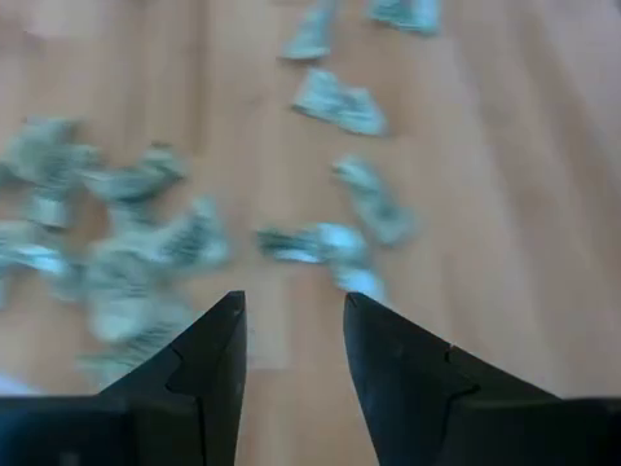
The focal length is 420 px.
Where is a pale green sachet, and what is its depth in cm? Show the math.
Position in the image: (388, 219)
Edge pixels: (337, 160), (406, 238)
Span in the image = √((406 - 337)² + (238 - 160)²) = 104 px
Real span ≈ 5.9 cm
Depth = focal length · real span / span in the image = 420 · 5.9 / 104 = 23.8 cm
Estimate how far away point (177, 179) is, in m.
0.252
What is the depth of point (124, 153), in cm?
26.0
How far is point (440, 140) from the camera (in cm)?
26.5
